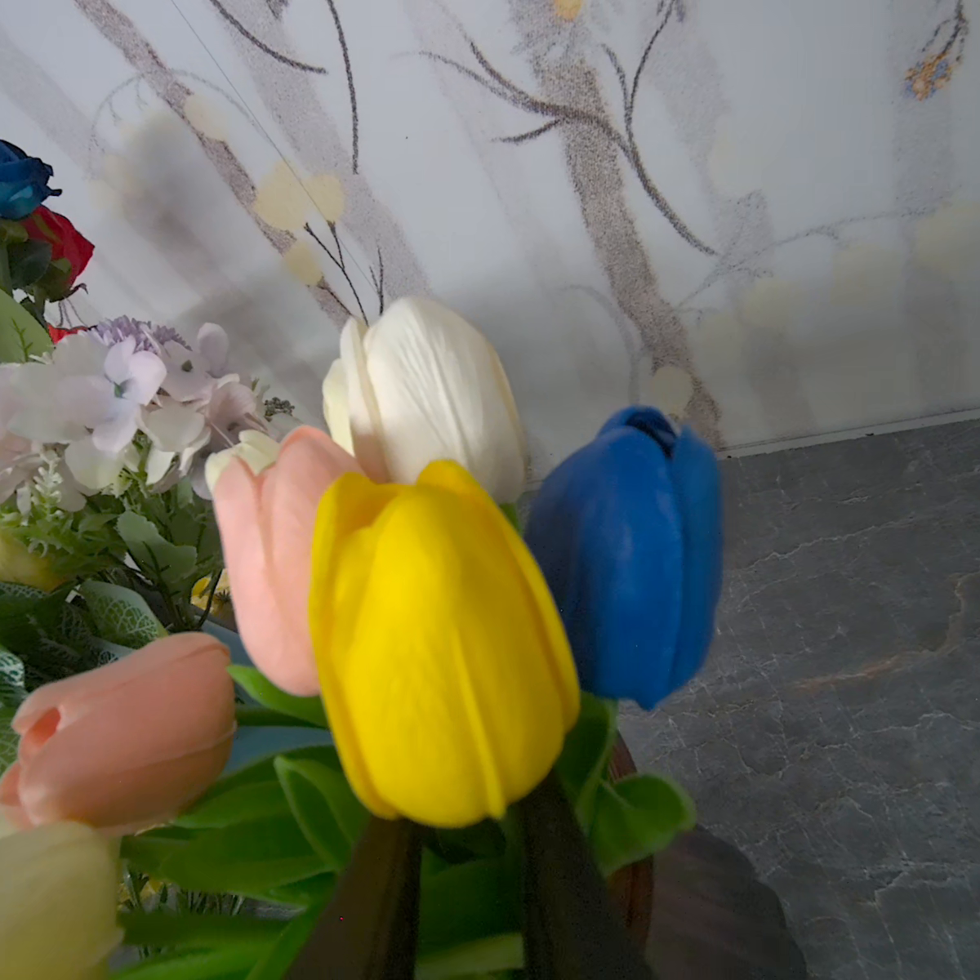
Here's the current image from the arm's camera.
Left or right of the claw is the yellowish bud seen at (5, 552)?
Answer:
Left, that's it.
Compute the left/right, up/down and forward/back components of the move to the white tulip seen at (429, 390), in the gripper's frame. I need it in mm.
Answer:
The fingertips will meet the white tulip seen at (429, 390) after a gripper-frame move of 7 millimetres left, 55 millimetres up and 38 millimetres forward.
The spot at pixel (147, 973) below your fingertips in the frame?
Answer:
Yes.
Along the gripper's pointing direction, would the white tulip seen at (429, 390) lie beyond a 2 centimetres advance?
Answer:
Yes
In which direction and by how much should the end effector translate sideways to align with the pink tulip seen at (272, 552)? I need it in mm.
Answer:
Just about 33 millimetres left.
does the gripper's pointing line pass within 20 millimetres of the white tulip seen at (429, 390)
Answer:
No
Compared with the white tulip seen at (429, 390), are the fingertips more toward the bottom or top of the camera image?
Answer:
The fingertips are closer to the bottom edge than the white tulip seen at (429, 390).
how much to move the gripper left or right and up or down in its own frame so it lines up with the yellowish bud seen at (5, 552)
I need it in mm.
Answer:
It's 194 millimetres left and 43 millimetres down in the gripper's frame.
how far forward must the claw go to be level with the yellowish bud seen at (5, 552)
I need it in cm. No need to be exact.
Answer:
Close to 13 centimetres.
